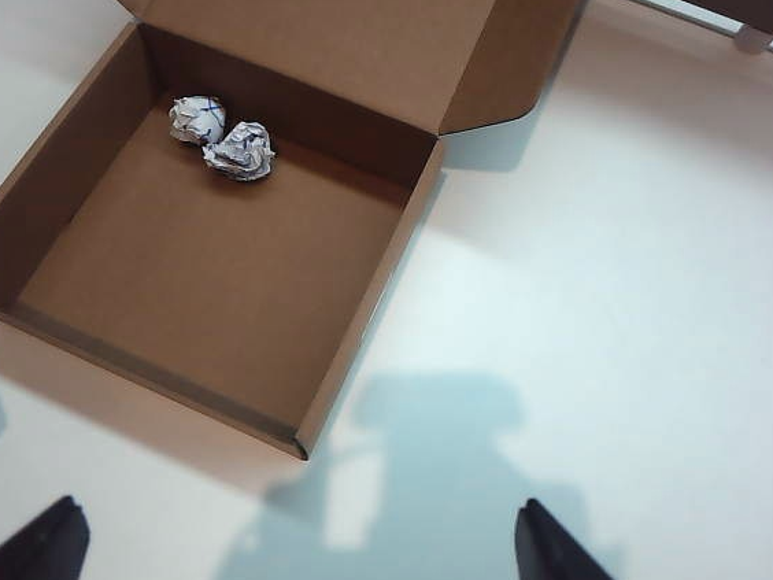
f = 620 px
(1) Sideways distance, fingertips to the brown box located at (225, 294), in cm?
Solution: left by 7.9 centimeters
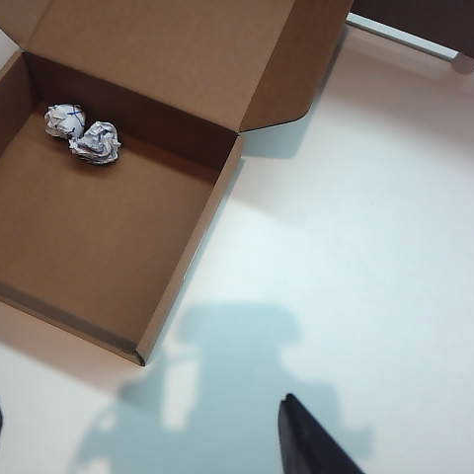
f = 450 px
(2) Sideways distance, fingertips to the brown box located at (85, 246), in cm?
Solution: left by 7.9 centimeters
